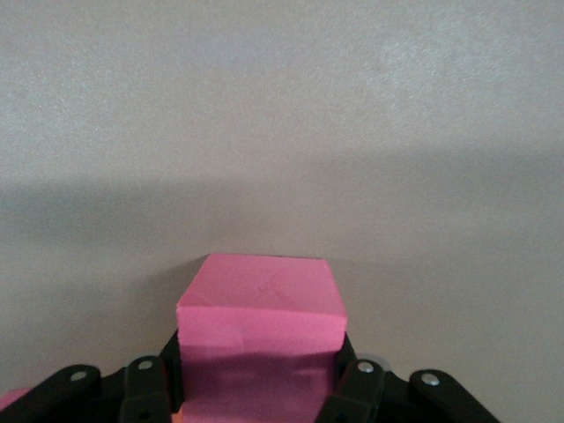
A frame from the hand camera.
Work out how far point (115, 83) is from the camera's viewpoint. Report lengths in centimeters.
15.2 cm.
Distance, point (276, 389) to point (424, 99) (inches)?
5.6 in.
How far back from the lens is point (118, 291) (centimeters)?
17.4 cm.
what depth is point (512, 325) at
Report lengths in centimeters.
19.1 cm.
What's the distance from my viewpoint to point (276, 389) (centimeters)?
12.3 cm.
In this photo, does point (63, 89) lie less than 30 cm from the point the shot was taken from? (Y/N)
Y.
